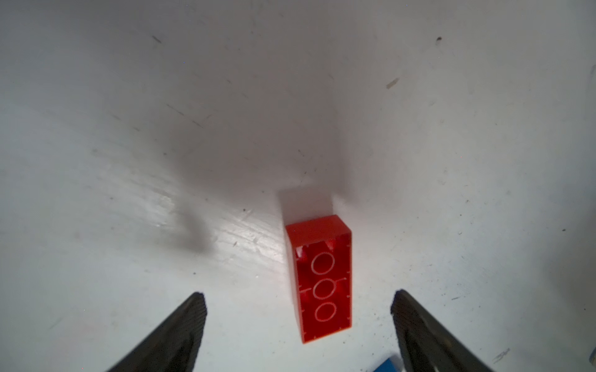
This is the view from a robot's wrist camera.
what's the forward distance to the red lego brick at pixel [322, 280] from the fingertips along the tool axis
Give it in millimetres.
Answer:
About 17 mm.
For alignment with the red lego brick at pixel [322, 280], is a left correction of the hand required?
Answer:
No.
